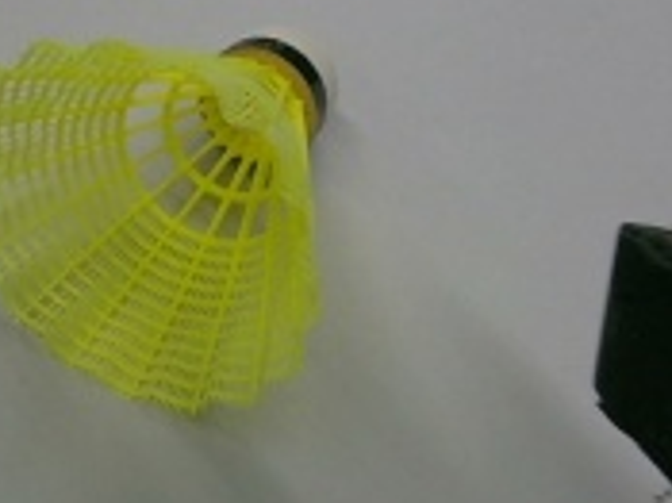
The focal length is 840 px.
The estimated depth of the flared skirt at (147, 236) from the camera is 16.2 cm.
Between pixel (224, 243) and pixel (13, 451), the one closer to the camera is pixel (13, 451).
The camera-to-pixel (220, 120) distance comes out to 17.3 cm.
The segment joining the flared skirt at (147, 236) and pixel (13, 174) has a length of 3.0 cm.
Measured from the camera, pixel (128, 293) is 15.5 cm away.
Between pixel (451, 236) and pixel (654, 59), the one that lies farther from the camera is pixel (654, 59).
